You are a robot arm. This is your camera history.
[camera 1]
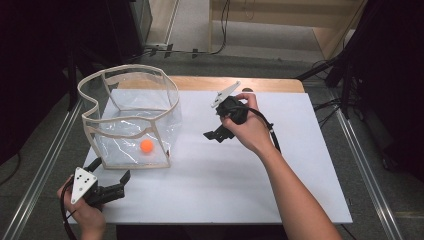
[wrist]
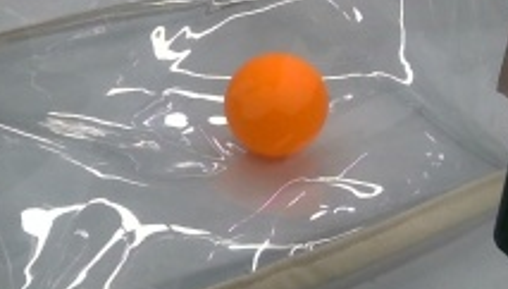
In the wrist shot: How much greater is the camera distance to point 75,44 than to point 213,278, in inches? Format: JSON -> {"answer_in": 5.2}
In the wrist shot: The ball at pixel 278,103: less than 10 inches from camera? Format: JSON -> {"answer": true}
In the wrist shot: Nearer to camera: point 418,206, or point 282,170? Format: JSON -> {"answer": "point 418,206"}
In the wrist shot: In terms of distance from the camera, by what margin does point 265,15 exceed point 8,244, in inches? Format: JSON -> {"answer_in": 6.9}
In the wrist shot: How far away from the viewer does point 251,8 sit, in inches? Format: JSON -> {"answer_in": 13.9}
